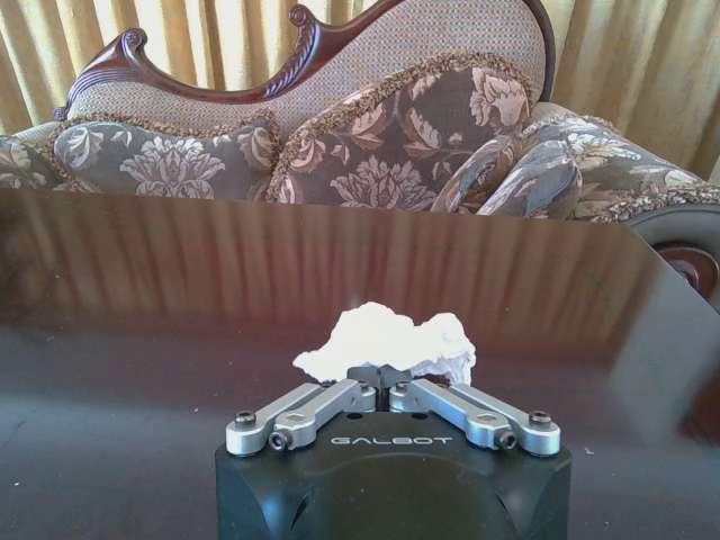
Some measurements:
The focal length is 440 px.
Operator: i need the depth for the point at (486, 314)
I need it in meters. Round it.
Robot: I'd say 0.3 m.
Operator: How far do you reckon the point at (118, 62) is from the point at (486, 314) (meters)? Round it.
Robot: Straight line: 1.6 m.
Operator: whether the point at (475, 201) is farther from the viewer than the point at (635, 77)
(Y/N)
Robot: N
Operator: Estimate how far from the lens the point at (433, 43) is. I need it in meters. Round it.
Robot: It's about 1.3 m away.
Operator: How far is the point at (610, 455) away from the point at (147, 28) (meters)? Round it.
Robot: ~2.3 m
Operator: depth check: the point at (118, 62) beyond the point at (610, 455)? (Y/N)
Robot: Y
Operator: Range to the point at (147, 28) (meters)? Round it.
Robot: Somewhere near 1.9 m.
